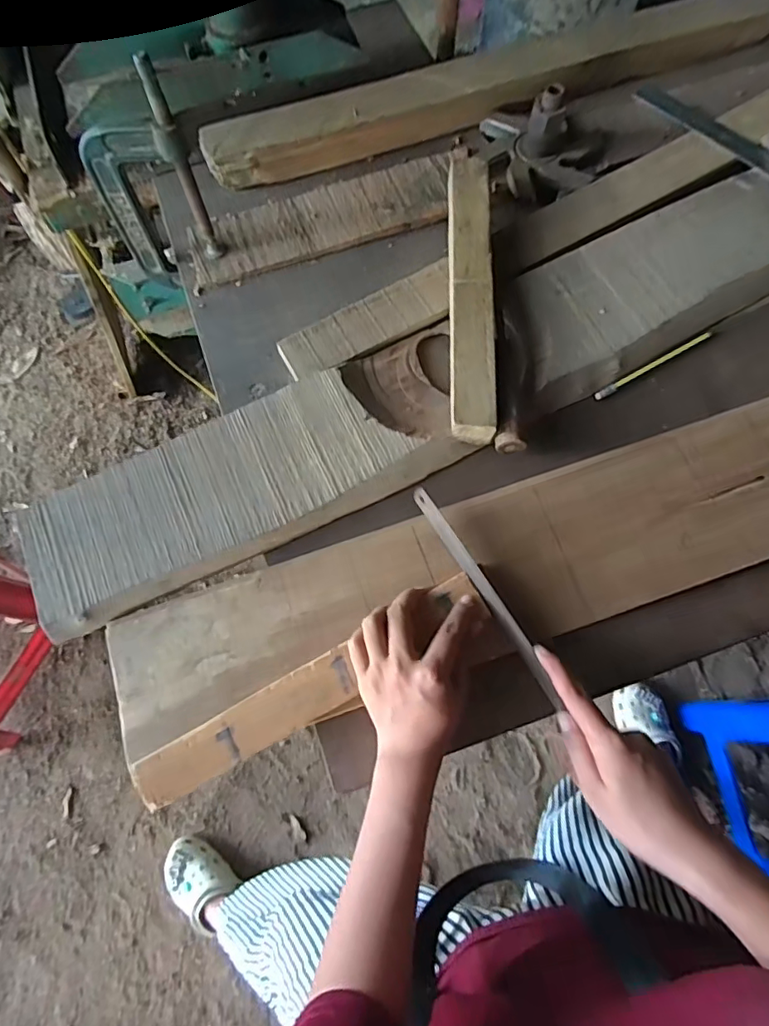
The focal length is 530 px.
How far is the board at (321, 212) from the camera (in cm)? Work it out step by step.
Opposite edges: (192, 258), (447, 184)
Actual span parallel to the image plane ≈ 29.5 cm
Span in pixels = √((447 - 192)² + (258 - 184)²) = 266 px
Depth = focal length · actual span / span in pixels = 530 · 29.5 / 266 = 58.8 cm
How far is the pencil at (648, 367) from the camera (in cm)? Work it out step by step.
Opposite edges: (594, 399), (712, 332)
Actual span parallel to the image plane ≈ 13.3 cm
Span in pixels = √((712 - 594)² + (399 - 332)²) = 136 px
Depth = focal length · actual span / span in pixels = 530 · 13.3 / 136 = 51.8 cm
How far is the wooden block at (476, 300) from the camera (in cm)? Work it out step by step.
Opposite edges: (469, 156), (475, 445)
Actual span parallel to the image plane ≈ 27.9 cm
Span in pixels = √((475 - 469)² + (445 - 156)²) = 289 px
Depth = focal length · actual span / span in pixels = 530 · 27.9 / 289 = 51.2 cm
